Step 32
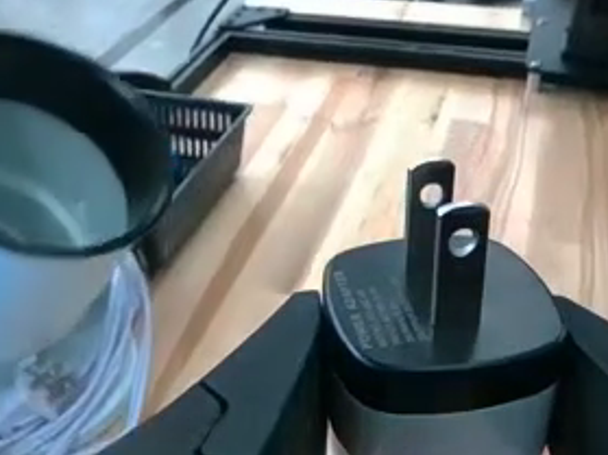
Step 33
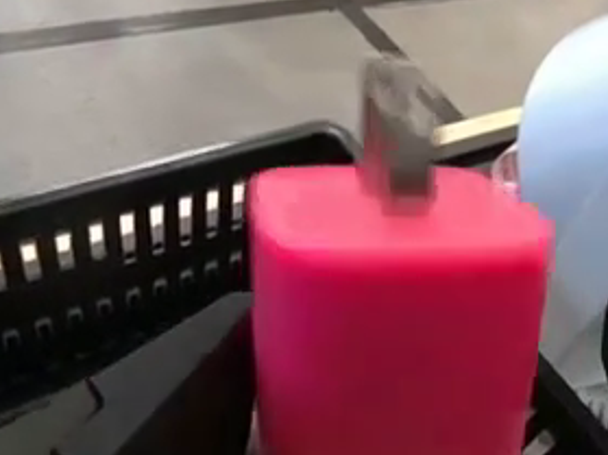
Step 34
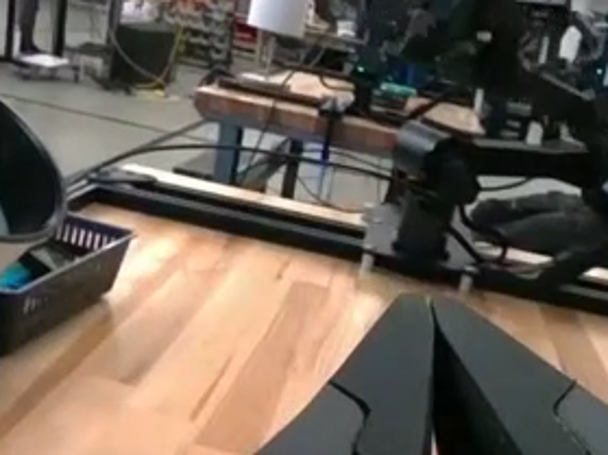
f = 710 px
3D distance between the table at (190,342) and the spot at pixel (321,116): 121.9 centimetres
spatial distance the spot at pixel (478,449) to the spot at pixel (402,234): 70.0 centimetres
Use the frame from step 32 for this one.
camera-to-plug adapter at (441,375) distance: 8.3 centimetres
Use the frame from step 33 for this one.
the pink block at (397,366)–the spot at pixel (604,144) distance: 9.4 centimetres
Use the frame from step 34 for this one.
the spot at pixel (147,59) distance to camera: 497.1 centimetres
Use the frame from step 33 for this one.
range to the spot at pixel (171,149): 150.4 centimetres
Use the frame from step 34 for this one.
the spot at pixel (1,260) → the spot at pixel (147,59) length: 487.5 centimetres
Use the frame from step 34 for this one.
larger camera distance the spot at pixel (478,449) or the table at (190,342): the table at (190,342)
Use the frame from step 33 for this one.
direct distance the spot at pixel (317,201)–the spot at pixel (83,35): 175.4 centimetres
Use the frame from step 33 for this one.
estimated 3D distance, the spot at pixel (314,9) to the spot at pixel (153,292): 189.3 centimetres
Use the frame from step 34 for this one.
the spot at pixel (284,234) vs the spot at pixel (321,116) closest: the spot at pixel (284,234)
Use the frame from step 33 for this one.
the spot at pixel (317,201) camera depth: 9.1 centimetres
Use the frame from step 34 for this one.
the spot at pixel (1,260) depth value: 33.2 centimetres
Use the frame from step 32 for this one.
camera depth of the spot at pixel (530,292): 9.6 centimetres
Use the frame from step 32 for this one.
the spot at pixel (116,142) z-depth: 34.5 centimetres
